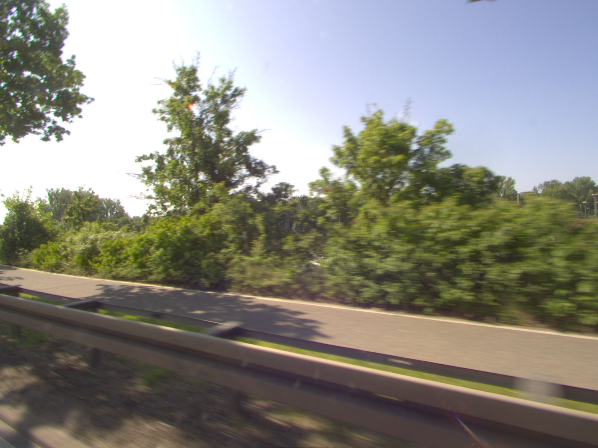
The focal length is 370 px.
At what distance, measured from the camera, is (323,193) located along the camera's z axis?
8.07m

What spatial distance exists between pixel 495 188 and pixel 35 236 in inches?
713

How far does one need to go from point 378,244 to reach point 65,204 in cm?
2090

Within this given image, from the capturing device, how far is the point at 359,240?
6.52 m

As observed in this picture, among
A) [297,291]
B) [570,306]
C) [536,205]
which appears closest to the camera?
[570,306]

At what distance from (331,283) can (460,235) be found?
2.21 metres

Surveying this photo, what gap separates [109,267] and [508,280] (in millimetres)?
9773

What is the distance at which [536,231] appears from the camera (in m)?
5.16

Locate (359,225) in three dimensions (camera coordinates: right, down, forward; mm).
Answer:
(1151, 32, 6980)

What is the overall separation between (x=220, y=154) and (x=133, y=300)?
539 centimetres

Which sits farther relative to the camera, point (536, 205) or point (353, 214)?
point (353, 214)

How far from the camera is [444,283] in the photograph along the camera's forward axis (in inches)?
209

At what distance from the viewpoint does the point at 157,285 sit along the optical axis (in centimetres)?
871

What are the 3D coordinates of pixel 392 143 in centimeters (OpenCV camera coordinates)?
(206, -170, 808)

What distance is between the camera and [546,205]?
18.7 feet

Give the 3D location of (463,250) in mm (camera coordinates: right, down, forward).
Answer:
(2471, 383, 5496)

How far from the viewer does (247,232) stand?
28.6 feet

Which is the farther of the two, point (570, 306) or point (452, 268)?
point (452, 268)

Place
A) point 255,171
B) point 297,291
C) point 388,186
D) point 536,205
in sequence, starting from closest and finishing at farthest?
1. point 536,205
2. point 297,291
3. point 388,186
4. point 255,171

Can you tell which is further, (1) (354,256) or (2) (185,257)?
(2) (185,257)

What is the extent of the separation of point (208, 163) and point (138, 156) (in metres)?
8.35

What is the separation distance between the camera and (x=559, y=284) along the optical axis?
4.66 meters

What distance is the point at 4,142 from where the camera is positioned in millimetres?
9431
